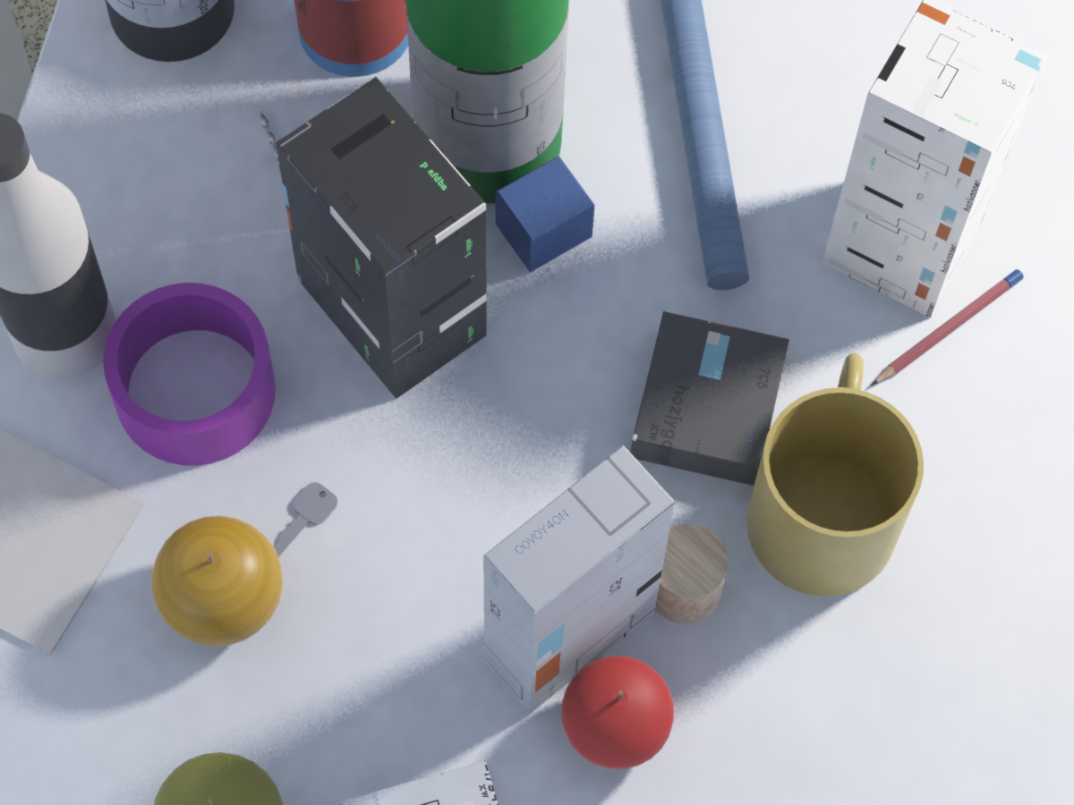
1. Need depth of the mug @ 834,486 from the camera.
approximately 1.5 meters
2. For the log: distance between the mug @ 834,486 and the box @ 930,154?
approximately 0.2 meters
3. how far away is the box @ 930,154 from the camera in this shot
approximately 1.4 meters
